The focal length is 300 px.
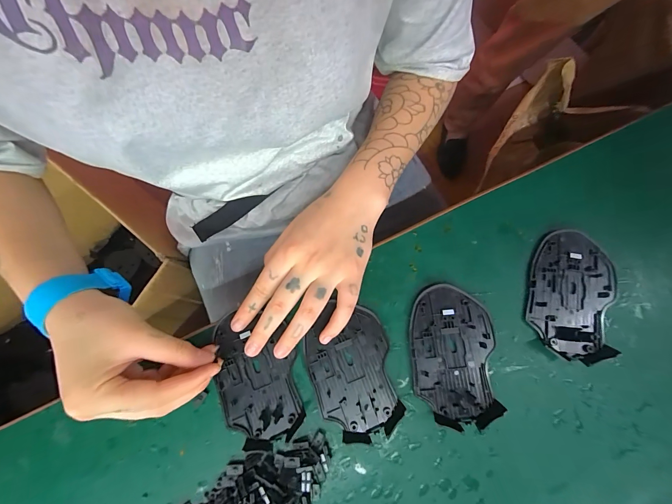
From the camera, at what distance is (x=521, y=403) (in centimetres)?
25.4

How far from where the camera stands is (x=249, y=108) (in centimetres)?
22.3

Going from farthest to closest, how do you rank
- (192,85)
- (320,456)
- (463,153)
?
(463,153) → (320,456) → (192,85)

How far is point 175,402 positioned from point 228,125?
0.21 metres

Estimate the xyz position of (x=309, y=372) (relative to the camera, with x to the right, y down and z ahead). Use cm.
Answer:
(-2.3, 10.6, 26.3)

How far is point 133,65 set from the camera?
175 millimetres

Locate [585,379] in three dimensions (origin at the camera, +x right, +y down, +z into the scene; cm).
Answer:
(21.6, 11.0, 25.4)

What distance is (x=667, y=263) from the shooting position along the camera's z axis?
0.924ft

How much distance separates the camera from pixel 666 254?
0.28 metres

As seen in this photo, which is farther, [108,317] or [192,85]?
[108,317]

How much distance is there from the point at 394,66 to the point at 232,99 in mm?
208

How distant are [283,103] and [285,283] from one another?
14.3 centimetres

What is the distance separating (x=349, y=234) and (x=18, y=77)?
0.23m

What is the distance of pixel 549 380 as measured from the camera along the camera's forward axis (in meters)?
0.26

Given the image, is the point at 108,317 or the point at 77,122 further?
the point at 108,317

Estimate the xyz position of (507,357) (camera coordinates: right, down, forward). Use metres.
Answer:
(0.152, 0.093, 0.262)

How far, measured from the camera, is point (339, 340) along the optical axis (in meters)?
0.27

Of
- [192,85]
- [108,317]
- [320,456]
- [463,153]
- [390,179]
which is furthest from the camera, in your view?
[463,153]

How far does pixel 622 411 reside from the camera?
0.822ft

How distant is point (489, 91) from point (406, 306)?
77.0 cm

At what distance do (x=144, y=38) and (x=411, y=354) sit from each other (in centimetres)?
28.7

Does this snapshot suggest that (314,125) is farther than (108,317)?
Yes

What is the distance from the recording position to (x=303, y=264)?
252mm
